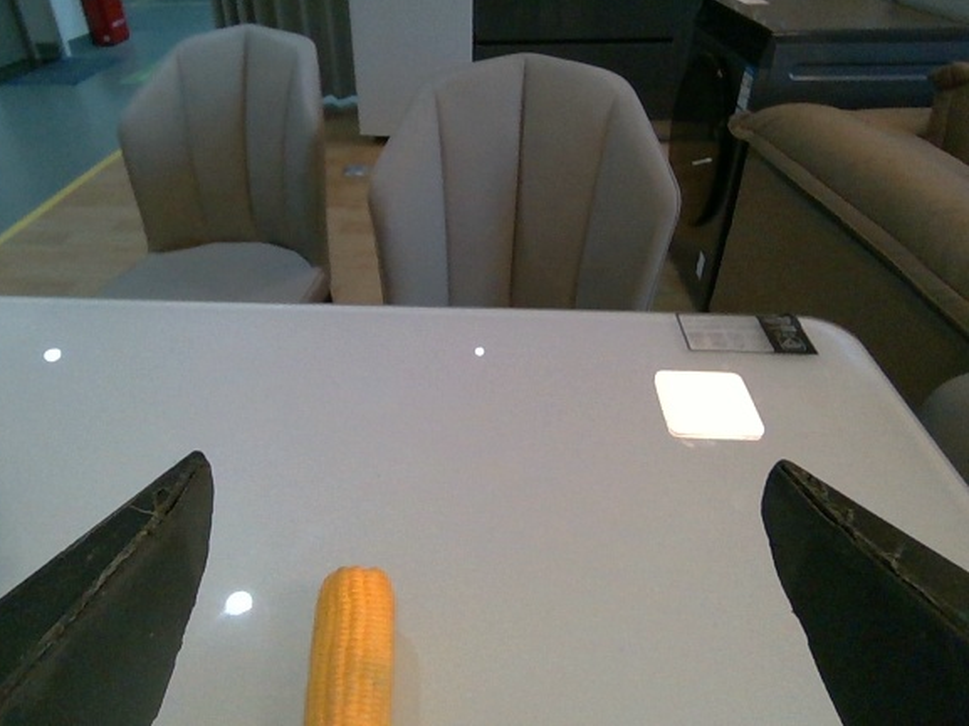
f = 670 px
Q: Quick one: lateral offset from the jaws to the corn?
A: 55mm to the left
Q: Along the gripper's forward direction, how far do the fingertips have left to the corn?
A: 165mm
